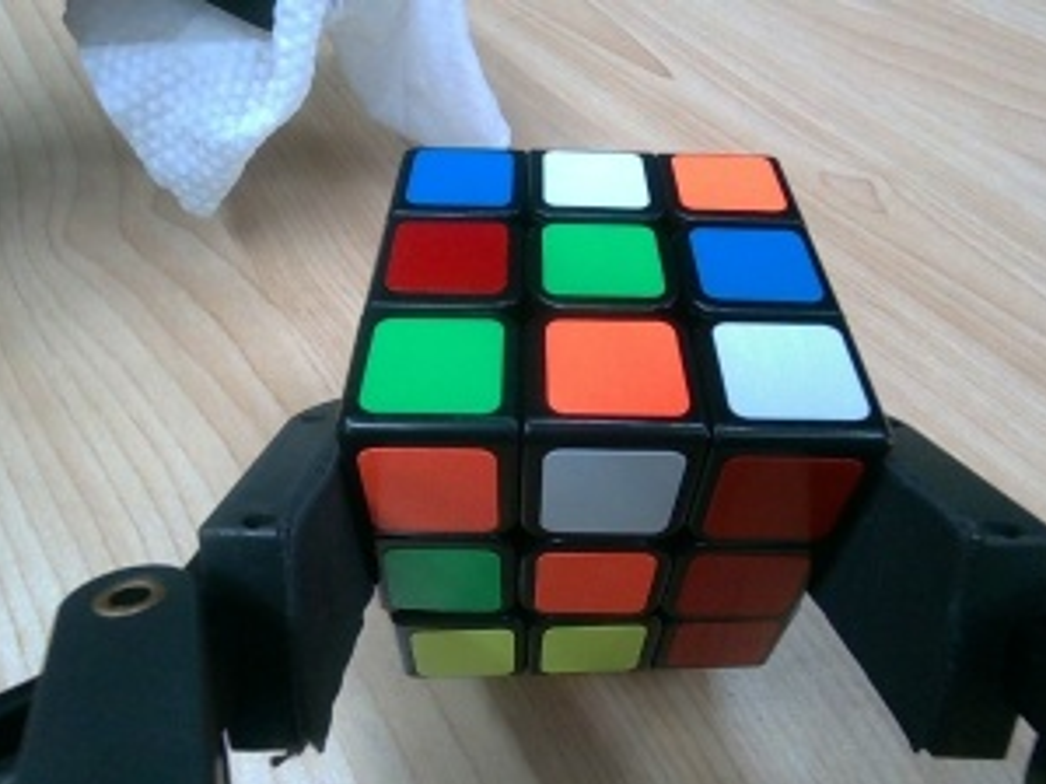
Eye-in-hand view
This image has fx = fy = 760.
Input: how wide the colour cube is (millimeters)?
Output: 49
